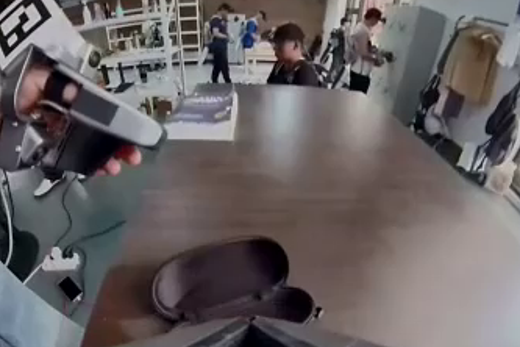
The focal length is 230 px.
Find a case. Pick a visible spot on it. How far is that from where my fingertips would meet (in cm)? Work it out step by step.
Where the fingertips would meet: pixel (234, 318), depth ≈ 10.7 cm
Case: pixel (224, 280), depth ≈ 29.3 cm
Ahead = object depth - fingertip depth = 29.3 - 10.7 = 18.6 cm
Right of the fingertips ≈ -2.5 cm
Down from the fingertips ≈ 4.1 cm
Straight-line distance = √(ahead² + right² + down²) = √(18.6² + (-2.5)² + 4.1²) = 19.2 cm
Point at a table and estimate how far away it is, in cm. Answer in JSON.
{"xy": [294, 174], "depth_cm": 49.0}
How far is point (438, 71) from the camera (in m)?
1.91
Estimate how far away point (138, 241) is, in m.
0.34
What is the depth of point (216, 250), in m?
0.29
